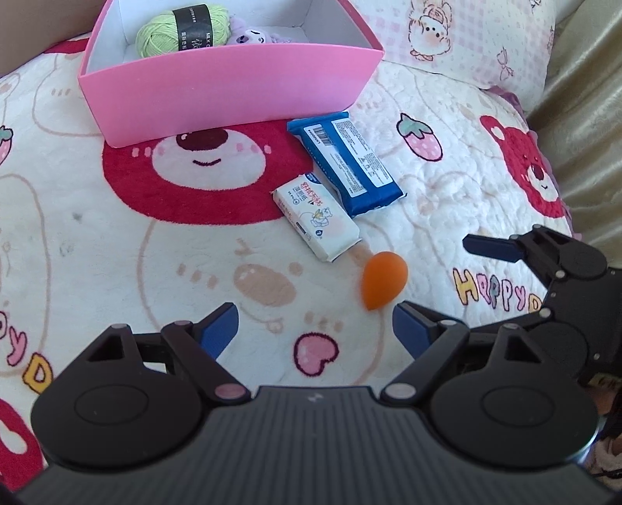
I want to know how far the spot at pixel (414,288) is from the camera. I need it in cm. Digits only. 26.9
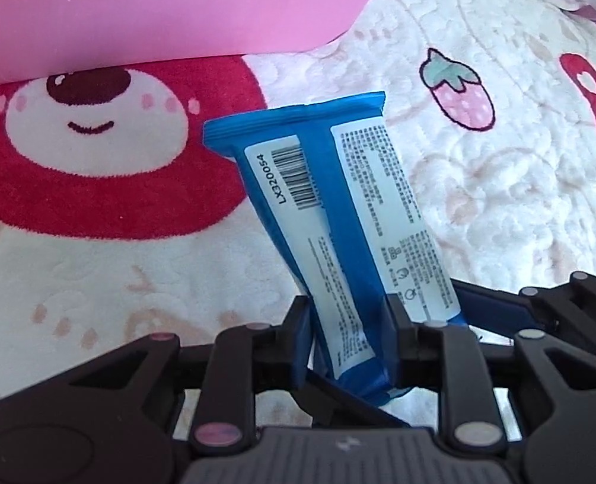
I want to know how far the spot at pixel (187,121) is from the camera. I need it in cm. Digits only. 24.7
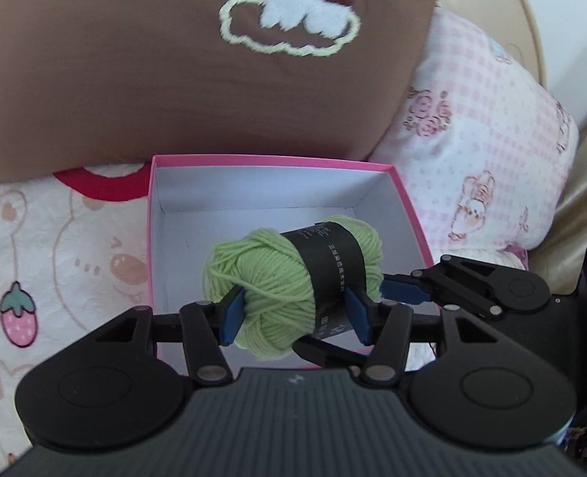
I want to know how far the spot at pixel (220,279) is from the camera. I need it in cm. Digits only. 14.7
